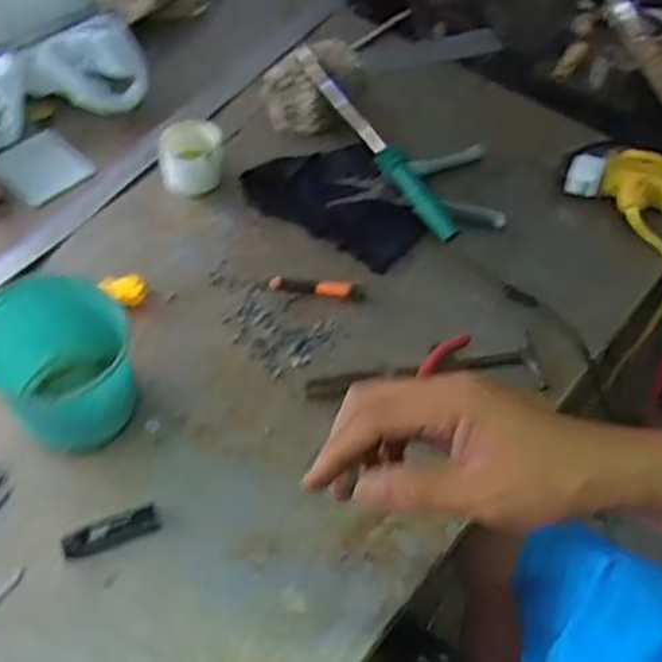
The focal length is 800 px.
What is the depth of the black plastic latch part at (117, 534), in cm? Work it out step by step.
Opposite edges: (62, 550), (158, 515)
Actual span parallel to the image plane ~ 8.3 cm
Apparent span = sqrt((158 - 62)**2 + (550 - 515)**2) = 102 px
Distance from the camera = focal length * actual span / apparent span = 800 * 8.3 / 102 = 65.1 cm
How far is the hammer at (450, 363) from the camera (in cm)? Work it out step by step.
Opposite edges: (307, 381), (541, 369)
Actual span parallel to the image plane ~ 21.9 cm
Apparent span = sqrt((541 - 307)**2 + (381 - 369)**2) = 234 px
Distance from the camera = focal length * actual span / apparent span = 800 * 21.9 / 234 = 74.9 cm
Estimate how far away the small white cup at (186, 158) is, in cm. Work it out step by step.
Opposite edges: (190, 119), (190, 197)
Actual span parallel to the image plane ~ 8.7 cm
Apparent span = 197 - 119 = 78 px
Distance from the camera = focal length * actual span / apparent span = 800 * 8.7 / 78 = 89.2 cm
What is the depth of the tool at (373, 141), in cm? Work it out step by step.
Opposite edges: (297, 48), (453, 237)
Actual span parallel to the image plane ~ 27.2 cm
Apparent span = sqrt((453 - 297)**2 + (237 - 48)**2) = 245 px
Distance from the camera = focal length * actual span / apparent span = 800 * 27.2 / 245 = 88.8 cm
